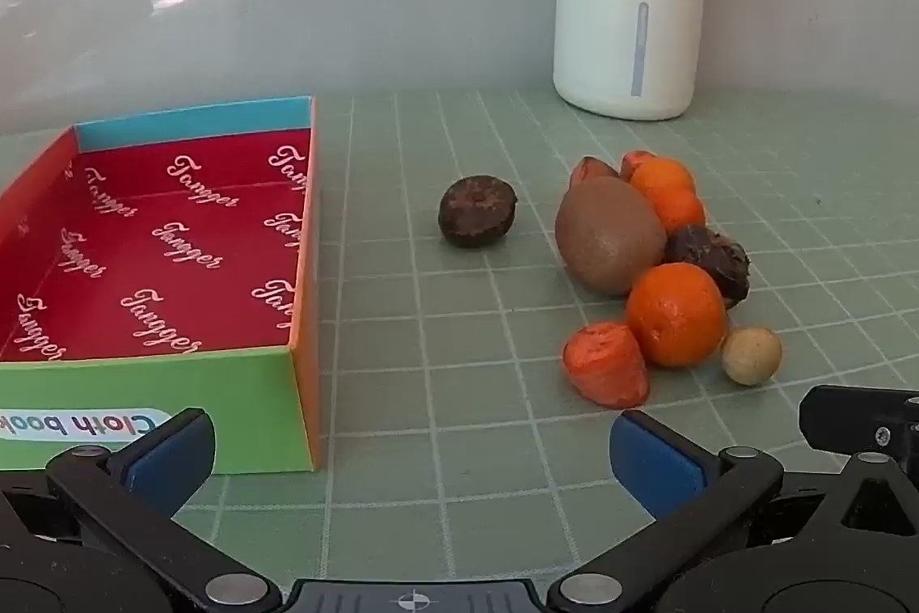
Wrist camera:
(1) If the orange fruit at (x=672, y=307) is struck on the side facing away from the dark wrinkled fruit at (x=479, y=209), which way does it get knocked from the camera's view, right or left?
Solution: left
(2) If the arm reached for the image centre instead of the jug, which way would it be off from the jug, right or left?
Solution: left
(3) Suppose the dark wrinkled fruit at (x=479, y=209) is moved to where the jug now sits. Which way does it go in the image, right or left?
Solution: right
